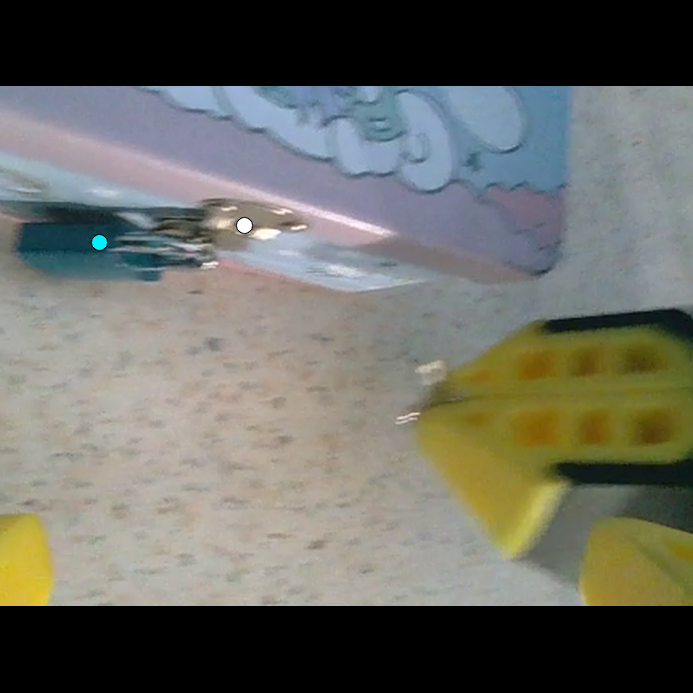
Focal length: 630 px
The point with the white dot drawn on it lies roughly 0.064 m from the fingertips.
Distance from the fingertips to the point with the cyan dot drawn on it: 0.083 m.
